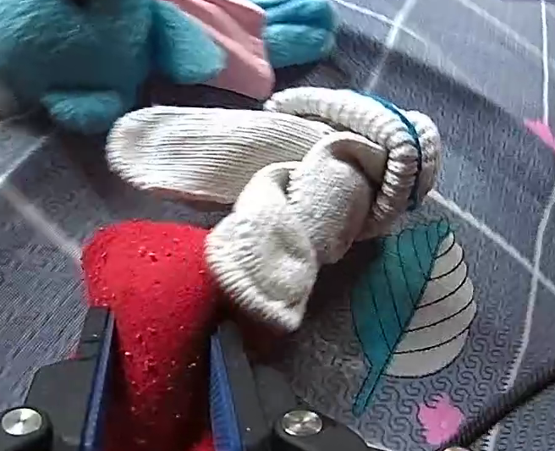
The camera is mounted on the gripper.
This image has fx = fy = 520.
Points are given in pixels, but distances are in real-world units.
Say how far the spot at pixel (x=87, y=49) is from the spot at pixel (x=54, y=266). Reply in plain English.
I'd say 0.069 metres.

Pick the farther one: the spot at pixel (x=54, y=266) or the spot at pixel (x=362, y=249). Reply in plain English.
It's the spot at pixel (x=362, y=249).

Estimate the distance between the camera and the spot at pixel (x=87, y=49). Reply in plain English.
Approximately 0.148 metres.

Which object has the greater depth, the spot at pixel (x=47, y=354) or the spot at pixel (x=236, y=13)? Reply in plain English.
I think the spot at pixel (x=236, y=13).

